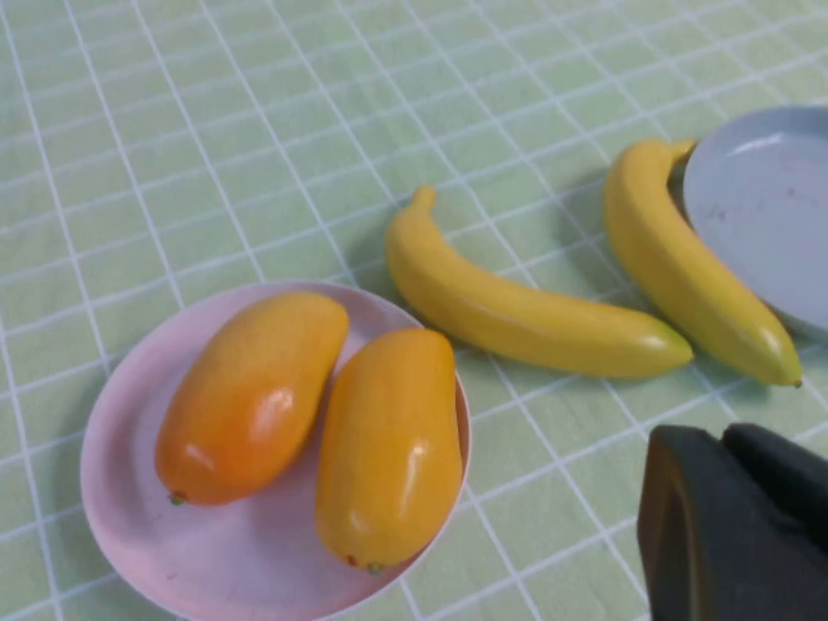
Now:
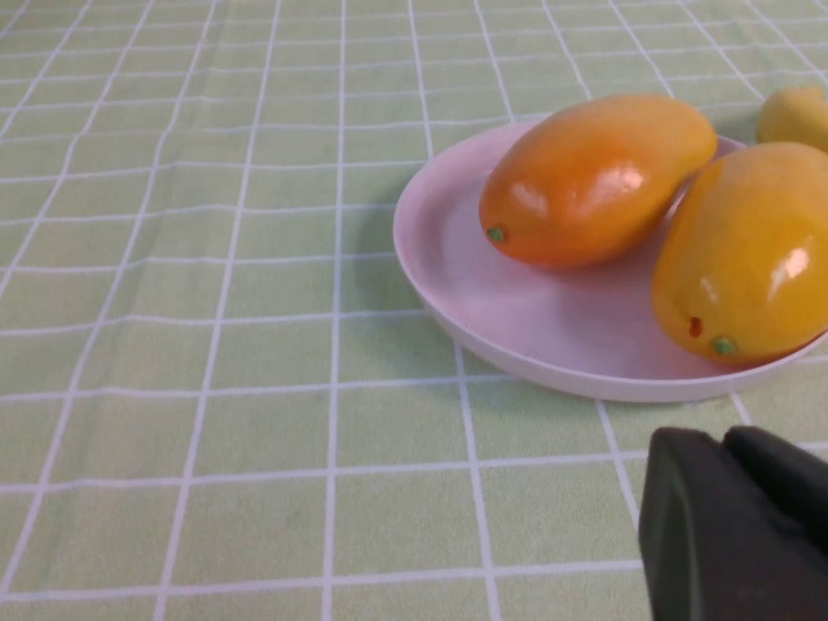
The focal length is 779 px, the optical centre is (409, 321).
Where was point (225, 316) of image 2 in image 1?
out of view
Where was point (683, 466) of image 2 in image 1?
on the gripper
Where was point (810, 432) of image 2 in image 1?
[454, 591]
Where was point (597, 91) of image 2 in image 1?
[244, 216]
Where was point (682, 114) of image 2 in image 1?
[311, 318]
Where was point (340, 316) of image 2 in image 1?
[60, 597]
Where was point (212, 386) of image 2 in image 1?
out of view
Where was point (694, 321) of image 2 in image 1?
[349, 557]
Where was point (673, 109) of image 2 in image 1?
[302, 315]
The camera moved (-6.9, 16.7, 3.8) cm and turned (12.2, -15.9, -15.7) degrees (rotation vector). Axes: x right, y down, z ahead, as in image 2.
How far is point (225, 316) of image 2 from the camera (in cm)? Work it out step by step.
Match in image 1: out of view, so can't triangulate
Depth ≈ 32.2 cm
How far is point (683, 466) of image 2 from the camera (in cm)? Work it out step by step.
Match in image 1: it moves with the camera, so can't triangulate
Depth ≈ 9.6 cm
